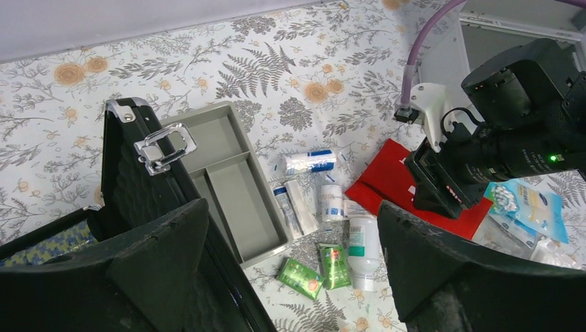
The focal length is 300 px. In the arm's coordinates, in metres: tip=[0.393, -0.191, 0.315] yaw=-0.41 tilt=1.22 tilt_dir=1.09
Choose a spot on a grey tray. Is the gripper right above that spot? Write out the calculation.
Grey tray: at (222, 165)
Going straight down, the gripper lands at: (249, 250)
Gap right in the picture ~ -0.047 m
Gap up in the picture ~ 0.119 m
Picture right, in the arm's axes = (cos(yaw), sin(yaw)) = (cos(-0.41), sin(-0.41)) = (0.917, -0.399)
Picture up, in the arm's axes = (-sin(yaw), cos(yaw)) = (0.399, 0.917)
Move = gap right * picture right + gap up * picture up = -0.047 * (0.917, -0.399) + 0.119 * (0.399, 0.917) = (0.004, 0.128) m
Goal = tip + move = (0.393, -0.191) + (0.004, 0.128) = (0.397, -0.063) m
Distance to move = sqrt(0.004**2 + 0.128**2) = 0.128 m
Lined up (within 0.02 m)? 0.128 >= 0.02, so no
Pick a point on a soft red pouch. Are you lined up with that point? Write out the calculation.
Soft red pouch: at (385, 182)
Going straight down, the gripper lands at: (249, 250)
Gap right in the picture ~ 0.204 m
Gap up in the picture ~ 0.105 m
Picture right, in the arm's axes = (cos(yaw), sin(yaw)) = (cos(-0.41), sin(-0.41)) = (0.917, -0.399)
Picture up, in the arm's axes = (-sin(yaw), cos(yaw)) = (0.399, 0.917)
Move = gap right * picture right + gap up * picture up = 0.204 * (0.917, -0.399) + 0.105 * (0.399, 0.917) = (0.229, 0.015) m
Goal = tip + move = (0.393, -0.191) + (0.229, 0.015) = (0.622, -0.176) m
Distance to move = sqrt(0.229**2 + 0.015**2) = 0.229 m
Lined up (within 0.02 m)? 0.229 >= 0.02, so no
